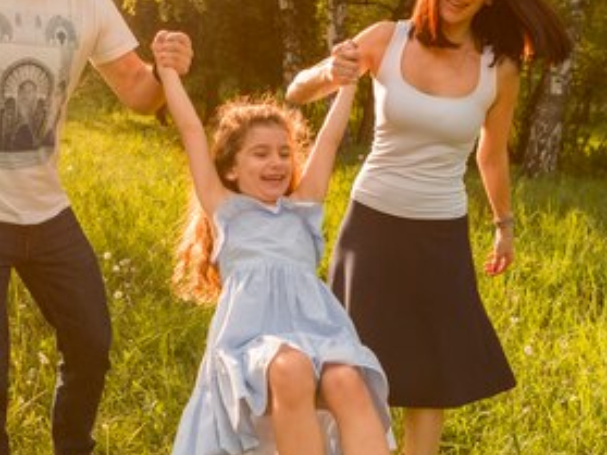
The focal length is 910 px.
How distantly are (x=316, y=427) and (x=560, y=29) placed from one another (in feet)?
6.16

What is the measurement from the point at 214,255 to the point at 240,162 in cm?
38

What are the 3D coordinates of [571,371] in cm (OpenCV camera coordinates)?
(136, 74, 468)

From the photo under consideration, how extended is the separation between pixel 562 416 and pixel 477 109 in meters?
1.52

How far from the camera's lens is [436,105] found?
3.48m

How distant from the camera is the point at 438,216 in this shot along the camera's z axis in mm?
3621

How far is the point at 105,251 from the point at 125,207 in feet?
4.04

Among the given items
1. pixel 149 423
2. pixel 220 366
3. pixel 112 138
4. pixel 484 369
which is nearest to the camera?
pixel 220 366

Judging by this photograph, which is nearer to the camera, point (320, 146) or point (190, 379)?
point (320, 146)

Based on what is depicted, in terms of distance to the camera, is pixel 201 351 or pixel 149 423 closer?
pixel 149 423

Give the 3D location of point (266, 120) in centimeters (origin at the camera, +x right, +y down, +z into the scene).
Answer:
(-14, -41, 349)

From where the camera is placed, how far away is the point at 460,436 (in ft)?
13.6

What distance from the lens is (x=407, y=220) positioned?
3.60 meters

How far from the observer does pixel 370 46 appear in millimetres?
3639

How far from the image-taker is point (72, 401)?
12.0ft

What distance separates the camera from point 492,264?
13.8ft

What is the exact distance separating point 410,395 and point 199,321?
2.18 meters

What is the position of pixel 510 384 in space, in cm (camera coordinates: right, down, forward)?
(82, 62, 362)

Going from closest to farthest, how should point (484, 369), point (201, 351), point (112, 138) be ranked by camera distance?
point (484, 369)
point (201, 351)
point (112, 138)

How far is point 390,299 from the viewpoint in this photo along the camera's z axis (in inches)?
140

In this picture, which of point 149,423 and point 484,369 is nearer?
point 484,369

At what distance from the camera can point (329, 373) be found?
111 inches

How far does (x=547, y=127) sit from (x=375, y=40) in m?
9.51
